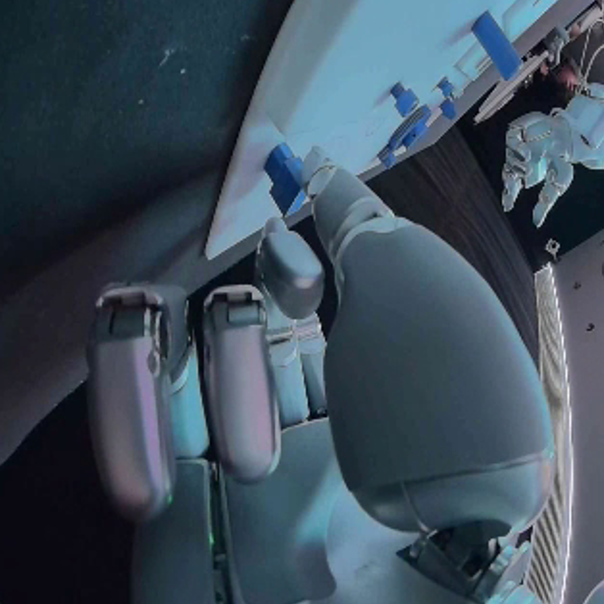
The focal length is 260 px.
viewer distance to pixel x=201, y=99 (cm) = 8
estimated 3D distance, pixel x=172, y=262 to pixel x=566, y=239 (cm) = 341
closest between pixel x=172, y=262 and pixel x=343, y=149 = pixel x=172, y=262
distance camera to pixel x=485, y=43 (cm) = 10
